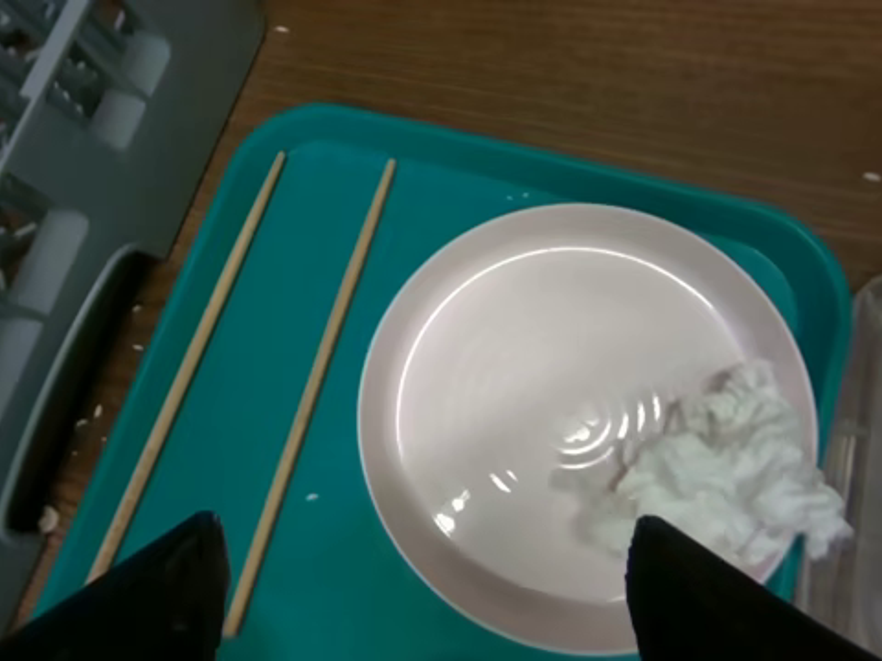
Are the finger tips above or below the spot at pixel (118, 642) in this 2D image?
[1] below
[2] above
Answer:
[2] above
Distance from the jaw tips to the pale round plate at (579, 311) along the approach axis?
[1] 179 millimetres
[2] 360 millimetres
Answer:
[1] 179 millimetres
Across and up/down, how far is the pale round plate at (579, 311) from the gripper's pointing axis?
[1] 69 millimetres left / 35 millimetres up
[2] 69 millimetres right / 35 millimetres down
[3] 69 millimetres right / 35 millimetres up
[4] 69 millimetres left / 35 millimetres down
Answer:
[2] 69 millimetres right / 35 millimetres down
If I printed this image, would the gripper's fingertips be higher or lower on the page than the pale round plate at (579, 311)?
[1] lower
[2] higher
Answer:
[1] lower
